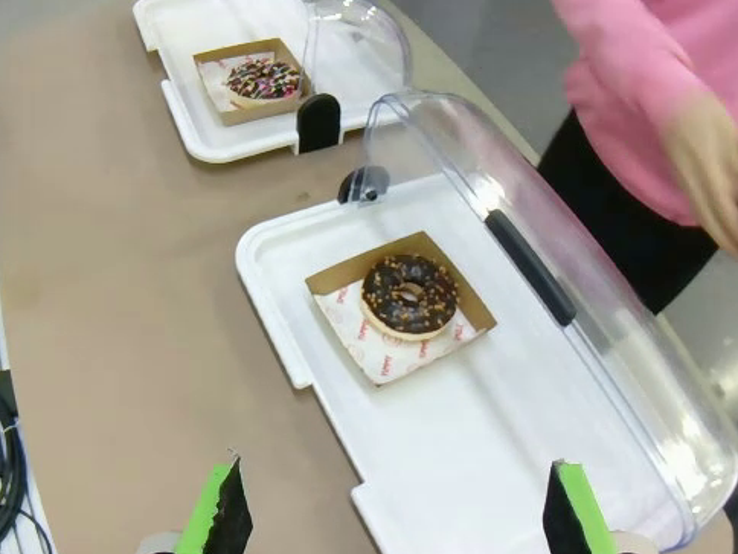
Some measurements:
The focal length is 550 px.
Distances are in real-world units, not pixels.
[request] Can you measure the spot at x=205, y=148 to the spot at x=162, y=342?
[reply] The distance of the spot at x=205, y=148 from the spot at x=162, y=342 is about 237 mm.
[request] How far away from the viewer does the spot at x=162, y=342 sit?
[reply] Along the camera's viewing axis, the spot at x=162, y=342 is 496 mm out.
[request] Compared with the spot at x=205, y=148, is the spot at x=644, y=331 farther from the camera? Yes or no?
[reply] no
